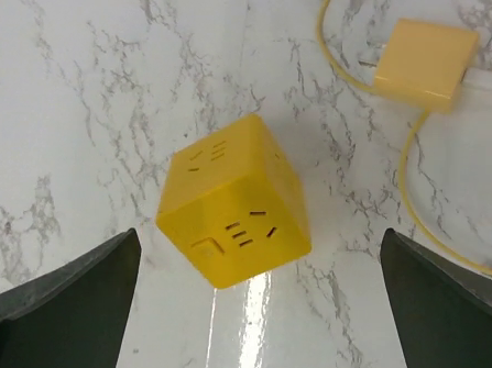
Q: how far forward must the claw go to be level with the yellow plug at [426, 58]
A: 11.0 centimetres
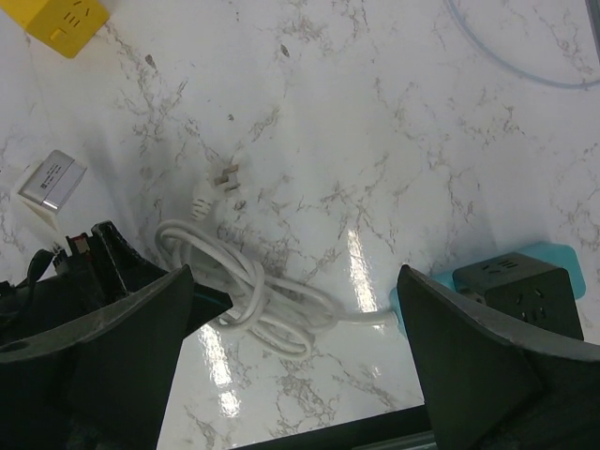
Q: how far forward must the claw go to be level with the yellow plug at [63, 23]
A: 25.7 centimetres
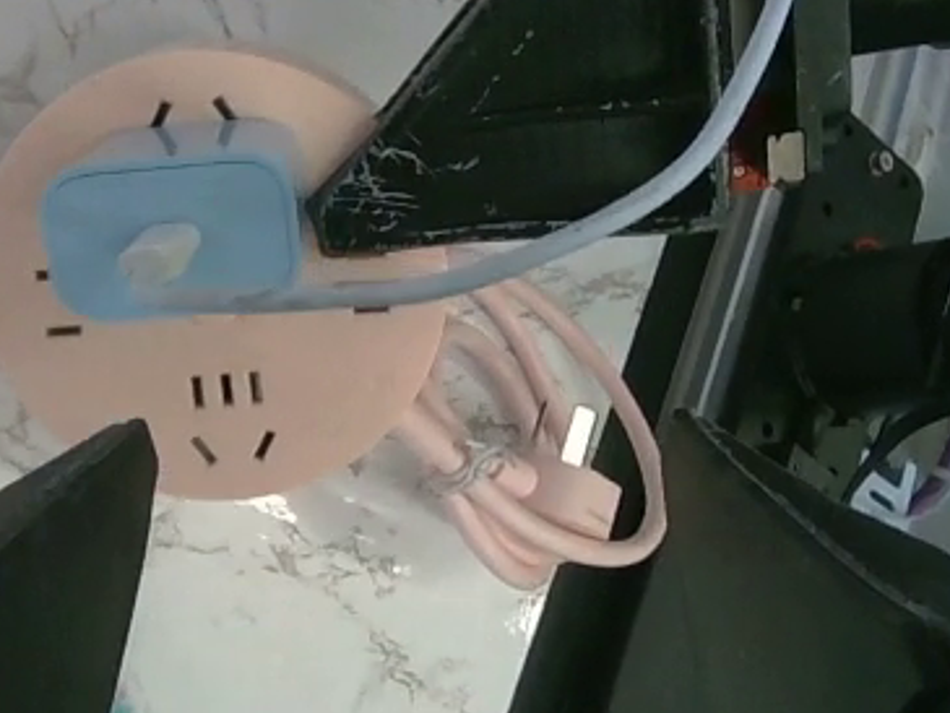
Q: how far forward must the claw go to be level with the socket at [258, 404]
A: 4.8 centimetres
